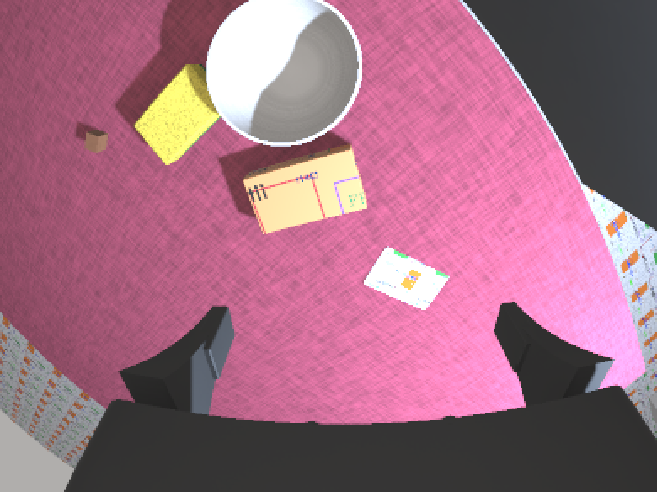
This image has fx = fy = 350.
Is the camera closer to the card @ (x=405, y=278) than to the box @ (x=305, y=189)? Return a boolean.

False

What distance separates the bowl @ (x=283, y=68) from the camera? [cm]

About 29.1 centimetres from the camera.

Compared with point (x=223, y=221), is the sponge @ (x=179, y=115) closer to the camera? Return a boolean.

True

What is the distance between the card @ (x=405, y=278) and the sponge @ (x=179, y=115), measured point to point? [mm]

The distance is about 292 millimetres.

